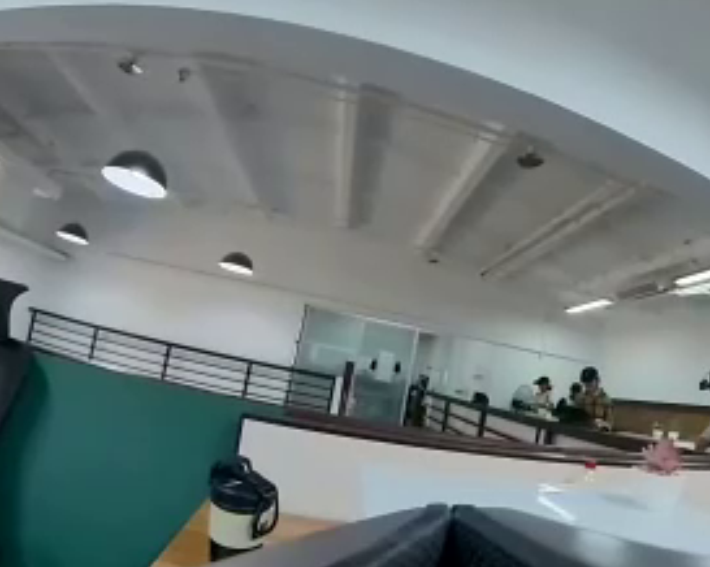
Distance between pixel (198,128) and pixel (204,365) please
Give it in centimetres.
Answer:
290.6
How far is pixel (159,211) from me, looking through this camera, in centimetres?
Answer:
523.4
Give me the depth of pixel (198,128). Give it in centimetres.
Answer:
398.7
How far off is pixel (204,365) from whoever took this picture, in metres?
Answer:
5.143
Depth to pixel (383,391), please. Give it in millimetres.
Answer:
5012
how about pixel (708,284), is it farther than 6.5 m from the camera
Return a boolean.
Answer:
False
